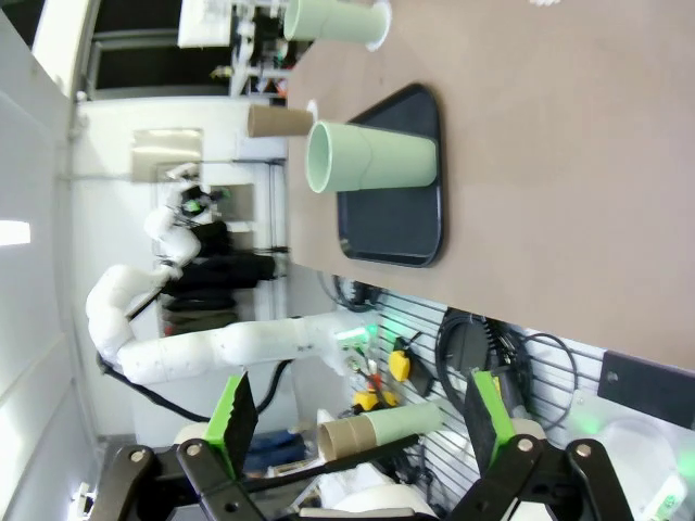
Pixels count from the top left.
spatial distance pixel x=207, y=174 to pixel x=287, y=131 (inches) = 133.6
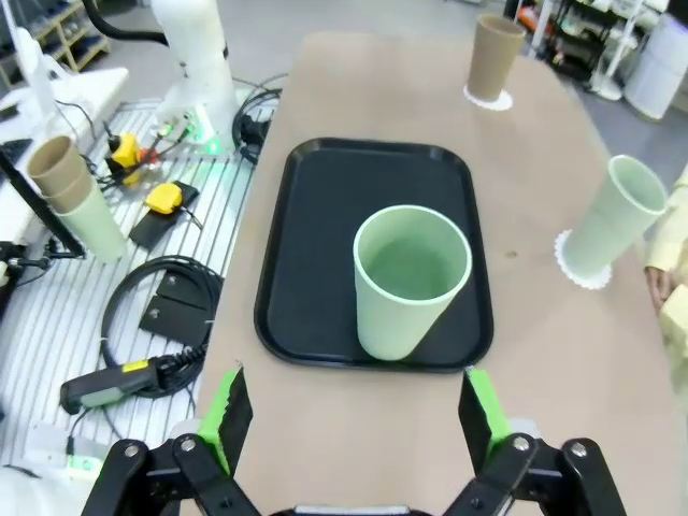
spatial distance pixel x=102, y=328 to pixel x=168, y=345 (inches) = 5.2
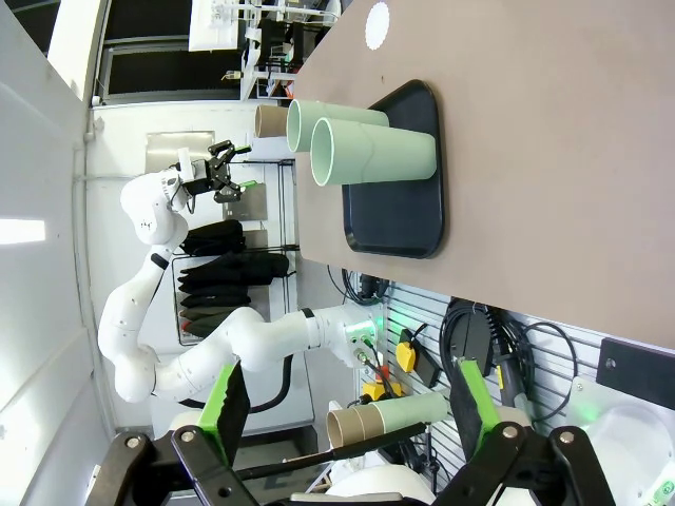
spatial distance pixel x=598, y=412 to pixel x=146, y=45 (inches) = 198.4
